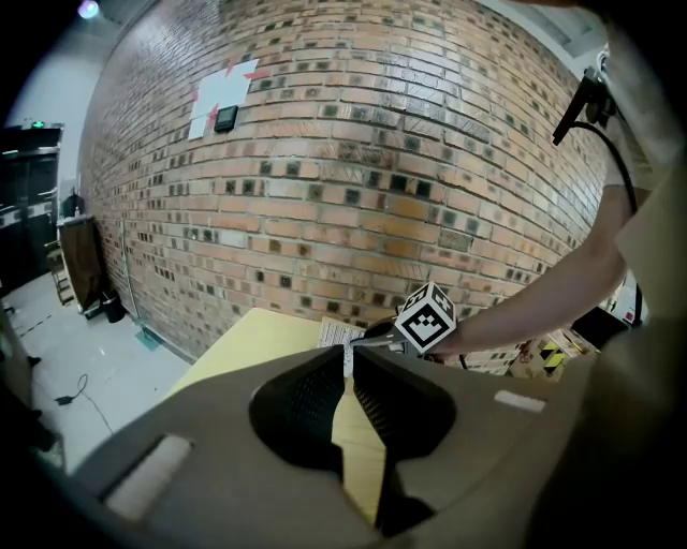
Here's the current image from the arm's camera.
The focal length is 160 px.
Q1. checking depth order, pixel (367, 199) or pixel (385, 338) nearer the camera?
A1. pixel (385, 338)

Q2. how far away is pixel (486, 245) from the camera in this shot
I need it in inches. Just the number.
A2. 17.1

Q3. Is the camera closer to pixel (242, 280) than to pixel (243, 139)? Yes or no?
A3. No.

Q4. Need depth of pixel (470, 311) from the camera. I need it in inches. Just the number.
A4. 20.5

